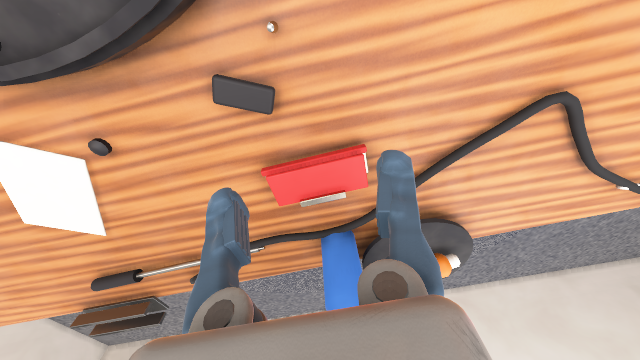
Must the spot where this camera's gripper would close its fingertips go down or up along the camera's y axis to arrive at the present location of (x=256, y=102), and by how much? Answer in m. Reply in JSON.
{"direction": "up", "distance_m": 0.081}

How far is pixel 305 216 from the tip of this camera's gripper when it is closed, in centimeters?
22.4

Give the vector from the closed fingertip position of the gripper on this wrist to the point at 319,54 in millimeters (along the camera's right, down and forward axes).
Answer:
(6, -123, 92)

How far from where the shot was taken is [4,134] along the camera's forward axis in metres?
0.245

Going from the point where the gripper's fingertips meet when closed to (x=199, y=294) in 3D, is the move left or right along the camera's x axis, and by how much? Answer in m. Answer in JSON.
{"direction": "left", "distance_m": 0.034}

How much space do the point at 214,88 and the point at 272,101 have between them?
0.056m

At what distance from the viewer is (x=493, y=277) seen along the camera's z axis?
6.229 ft

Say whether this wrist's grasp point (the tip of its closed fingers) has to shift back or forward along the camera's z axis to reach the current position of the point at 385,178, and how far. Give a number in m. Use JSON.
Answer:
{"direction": "back", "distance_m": 0.024}

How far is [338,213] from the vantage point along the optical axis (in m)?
0.340

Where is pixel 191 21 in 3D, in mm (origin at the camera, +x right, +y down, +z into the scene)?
(-112, -138, 195)

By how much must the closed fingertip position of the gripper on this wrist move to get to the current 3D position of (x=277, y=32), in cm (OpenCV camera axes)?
(-3.2, -13.6, 8.0)

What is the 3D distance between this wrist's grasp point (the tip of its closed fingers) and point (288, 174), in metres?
0.148

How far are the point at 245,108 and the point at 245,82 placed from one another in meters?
0.025

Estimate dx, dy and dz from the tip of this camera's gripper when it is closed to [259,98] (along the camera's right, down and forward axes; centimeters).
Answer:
(-5.4, -8.4, 10.1)

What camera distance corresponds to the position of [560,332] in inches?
62.36

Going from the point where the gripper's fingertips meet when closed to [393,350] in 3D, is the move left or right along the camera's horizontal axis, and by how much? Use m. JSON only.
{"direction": "right", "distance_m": 0.018}

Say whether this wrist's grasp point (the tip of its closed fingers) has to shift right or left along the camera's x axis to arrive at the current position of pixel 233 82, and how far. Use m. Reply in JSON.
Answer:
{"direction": "left", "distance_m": 0.077}

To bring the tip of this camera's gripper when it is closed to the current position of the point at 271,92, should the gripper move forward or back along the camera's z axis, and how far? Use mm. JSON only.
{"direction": "forward", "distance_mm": 99}

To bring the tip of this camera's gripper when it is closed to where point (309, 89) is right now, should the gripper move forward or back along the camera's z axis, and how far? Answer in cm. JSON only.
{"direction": "forward", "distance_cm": 11.0}

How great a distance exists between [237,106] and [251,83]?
0.090 ft
